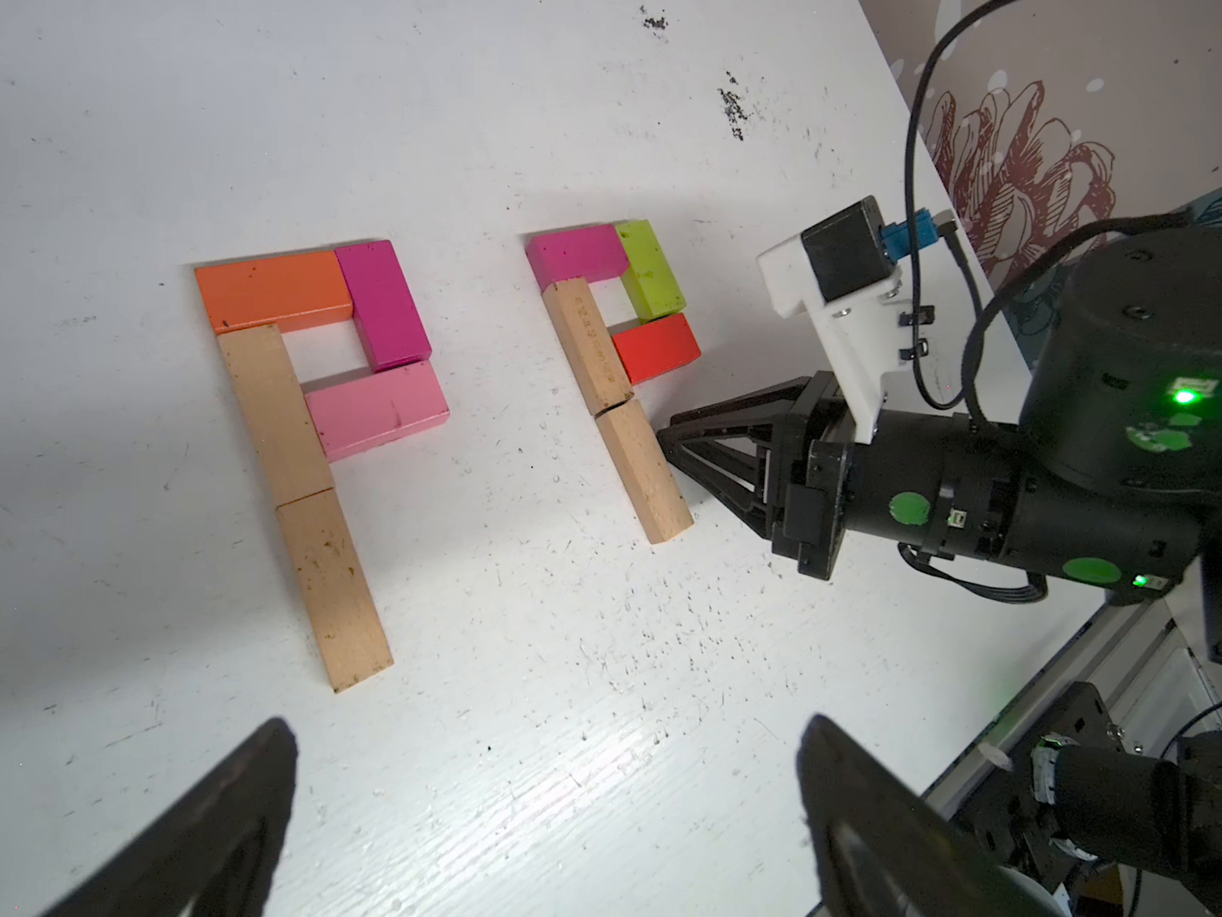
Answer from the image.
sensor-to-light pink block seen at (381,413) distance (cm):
23.9
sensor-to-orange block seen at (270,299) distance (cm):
23.3
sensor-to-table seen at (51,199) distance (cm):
22.1
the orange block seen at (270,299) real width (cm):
3.3
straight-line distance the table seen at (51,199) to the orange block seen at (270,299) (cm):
9.7
